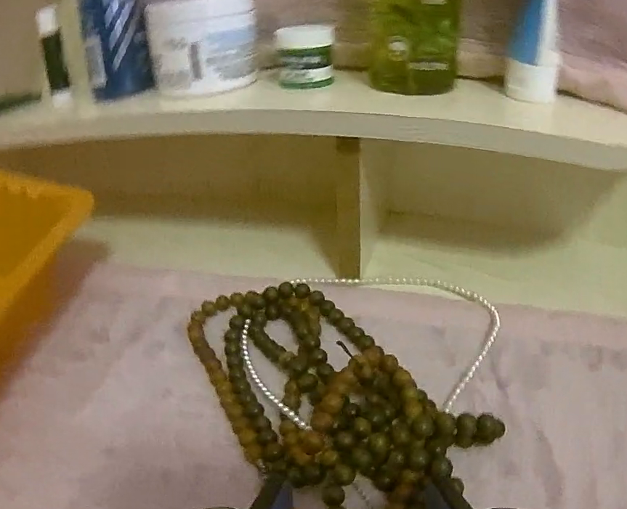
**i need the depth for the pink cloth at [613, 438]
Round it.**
Roughly 20 centimetres

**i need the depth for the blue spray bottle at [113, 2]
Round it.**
Roughly 30 centimetres

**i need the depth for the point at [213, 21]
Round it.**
Roughly 29 centimetres

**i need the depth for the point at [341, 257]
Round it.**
Roughly 32 centimetres

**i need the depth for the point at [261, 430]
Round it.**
Roughly 21 centimetres

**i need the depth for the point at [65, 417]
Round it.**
Roughly 23 centimetres

